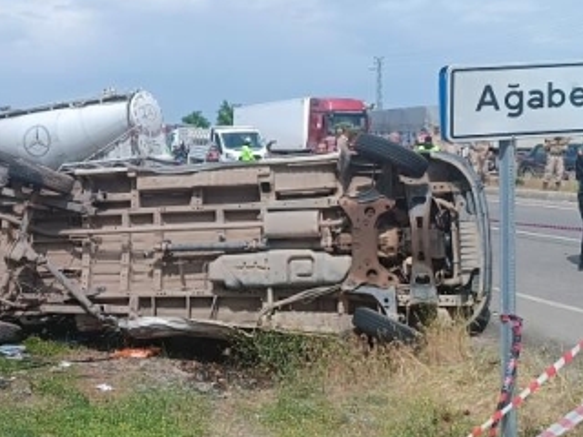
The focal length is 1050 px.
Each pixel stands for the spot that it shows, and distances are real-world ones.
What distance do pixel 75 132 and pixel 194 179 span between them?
14.0m

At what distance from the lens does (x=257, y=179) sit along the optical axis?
29.8 ft

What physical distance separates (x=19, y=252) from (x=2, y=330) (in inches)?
28.2

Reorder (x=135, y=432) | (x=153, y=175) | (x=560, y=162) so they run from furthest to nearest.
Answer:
1. (x=560, y=162)
2. (x=153, y=175)
3. (x=135, y=432)

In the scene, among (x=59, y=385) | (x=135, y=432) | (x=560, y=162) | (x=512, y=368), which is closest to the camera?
(x=512, y=368)

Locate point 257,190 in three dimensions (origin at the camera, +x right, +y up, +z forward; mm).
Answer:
(-296, 245, 9146)

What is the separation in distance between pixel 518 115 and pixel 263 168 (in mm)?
4444

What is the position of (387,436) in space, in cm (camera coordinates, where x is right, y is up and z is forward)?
(54, -125, 616)

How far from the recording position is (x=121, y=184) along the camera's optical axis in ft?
31.7

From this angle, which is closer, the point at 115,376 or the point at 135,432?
the point at 135,432

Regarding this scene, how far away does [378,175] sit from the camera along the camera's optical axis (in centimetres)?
884

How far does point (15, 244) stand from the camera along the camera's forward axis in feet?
30.7

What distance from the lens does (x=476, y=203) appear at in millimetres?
8603

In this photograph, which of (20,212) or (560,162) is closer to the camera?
(20,212)

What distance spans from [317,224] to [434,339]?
56.5 inches

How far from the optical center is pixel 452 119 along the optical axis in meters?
4.84

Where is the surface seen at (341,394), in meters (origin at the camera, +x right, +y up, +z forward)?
(0.34, -1.22, 7.43)

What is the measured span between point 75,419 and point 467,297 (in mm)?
3517

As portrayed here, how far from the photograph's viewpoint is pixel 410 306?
8498 mm

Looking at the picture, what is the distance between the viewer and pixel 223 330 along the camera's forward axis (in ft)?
28.4

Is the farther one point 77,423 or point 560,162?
point 560,162

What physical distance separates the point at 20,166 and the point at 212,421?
3.38 m

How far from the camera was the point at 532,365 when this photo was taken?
23.3ft
